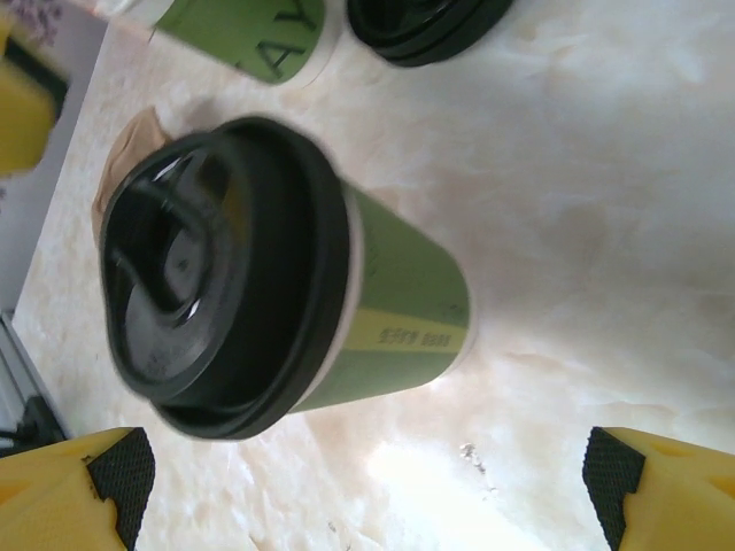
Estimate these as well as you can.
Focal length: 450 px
Prompt: What's the camera depth reading for the cup at <379, 311>, in metres?
Response: 0.119 m.

Prompt: Quick one: the point at <208, 452> or the point at <484, 242>, which is farther out from the camera?
Response: The point at <208, 452>.

Prompt: From where this photo was taken, how far away is the point at <363, 234>, in metres?
Response: 0.115 m.

Prompt: what's the real distance the cup at <379, 311> to the point at <424, 458>
Use metres.
Response: 0.104 m.

Prompt: What's the z-distance of the point at <110, 319> from the camera, in metres?
Response: 0.131 m.

Prompt: quick q: the point at <365, 490> under 0.5 m from the cam?
Response: Yep.

Prompt: Estimate how far from the lens the point at <487, 136> is. Use metres.
Response: 0.203 m.

